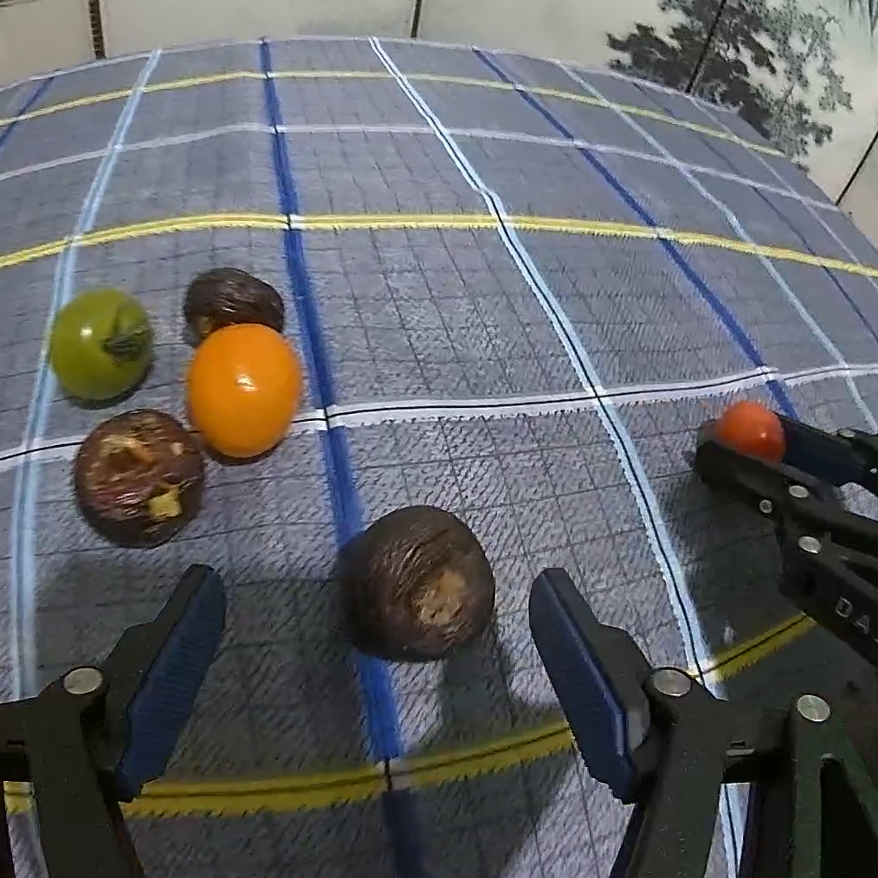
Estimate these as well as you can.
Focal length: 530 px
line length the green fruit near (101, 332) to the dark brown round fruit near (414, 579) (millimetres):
117
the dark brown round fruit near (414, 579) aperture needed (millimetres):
37
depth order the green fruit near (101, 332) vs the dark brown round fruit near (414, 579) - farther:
green fruit
